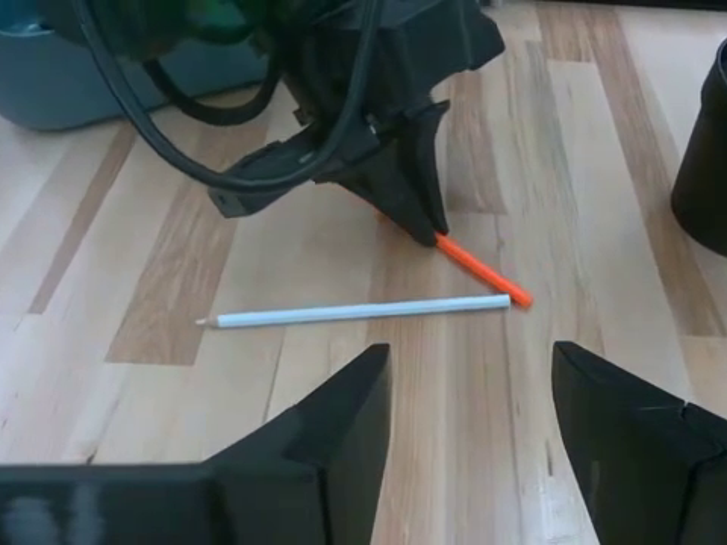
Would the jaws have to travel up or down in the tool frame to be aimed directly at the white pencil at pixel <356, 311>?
down
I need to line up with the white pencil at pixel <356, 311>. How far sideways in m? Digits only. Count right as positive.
-0.049
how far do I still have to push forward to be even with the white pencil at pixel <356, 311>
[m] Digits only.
0.156
